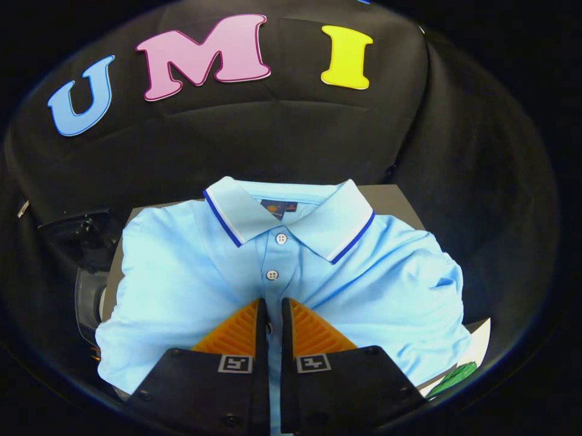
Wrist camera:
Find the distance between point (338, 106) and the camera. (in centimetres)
52.0 centimetres from the camera.
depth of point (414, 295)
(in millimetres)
147 millimetres, roughly.
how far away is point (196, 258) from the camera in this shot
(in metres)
The camera is 0.172 metres from point (196, 258).
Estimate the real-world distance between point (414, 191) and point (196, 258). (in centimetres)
They're about 82.9 centimetres apart.
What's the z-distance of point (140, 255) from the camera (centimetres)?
15.6 centimetres from the camera.
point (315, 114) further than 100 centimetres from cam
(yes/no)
no
